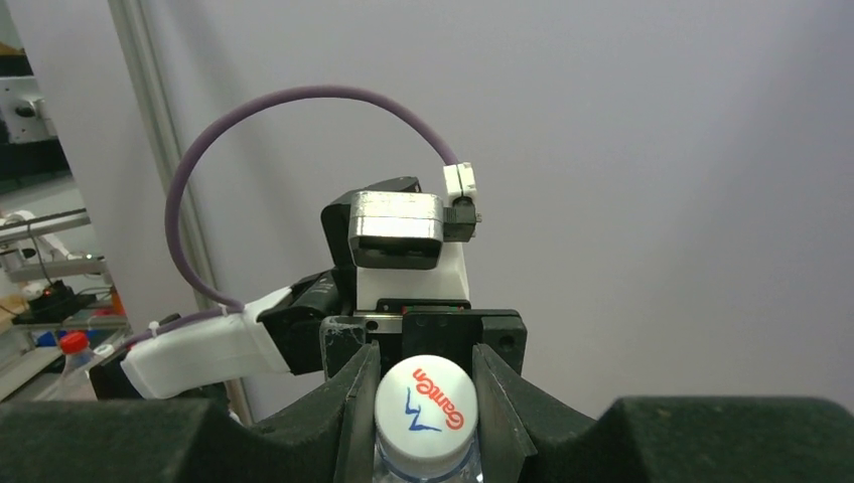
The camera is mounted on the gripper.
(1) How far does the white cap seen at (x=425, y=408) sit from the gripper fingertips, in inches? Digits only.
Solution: 1.4
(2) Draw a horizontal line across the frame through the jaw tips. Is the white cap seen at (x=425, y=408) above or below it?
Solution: below
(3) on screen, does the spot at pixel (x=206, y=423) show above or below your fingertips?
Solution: below
